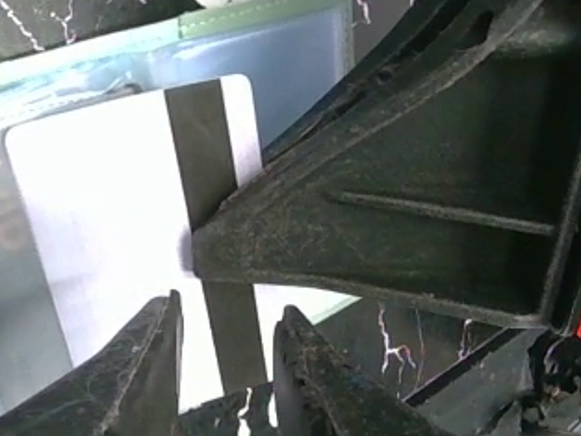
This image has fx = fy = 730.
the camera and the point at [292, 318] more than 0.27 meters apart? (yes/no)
No.

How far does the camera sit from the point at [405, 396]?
0.308 meters.

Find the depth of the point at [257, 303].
0.193 meters.

